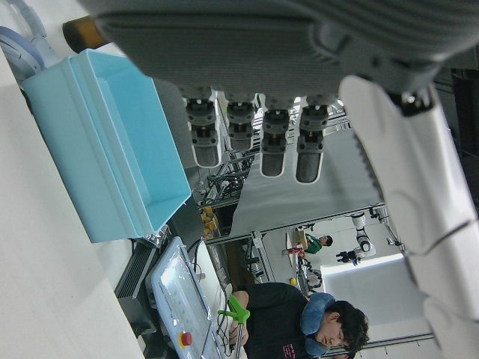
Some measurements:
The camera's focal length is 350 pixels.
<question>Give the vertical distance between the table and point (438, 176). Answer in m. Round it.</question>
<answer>0.45 m</answer>
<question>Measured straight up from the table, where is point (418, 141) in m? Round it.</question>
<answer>0.44 m</answer>
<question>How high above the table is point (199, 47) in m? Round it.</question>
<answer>0.40 m</answer>
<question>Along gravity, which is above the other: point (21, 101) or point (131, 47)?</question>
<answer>Point (131, 47)</answer>
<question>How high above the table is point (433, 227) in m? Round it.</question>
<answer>0.44 m</answer>
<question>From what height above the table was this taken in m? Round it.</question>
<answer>0.42 m</answer>
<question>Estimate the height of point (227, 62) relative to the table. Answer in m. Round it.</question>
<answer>0.41 m</answer>
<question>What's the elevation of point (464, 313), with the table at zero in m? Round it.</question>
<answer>0.45 m</answer>
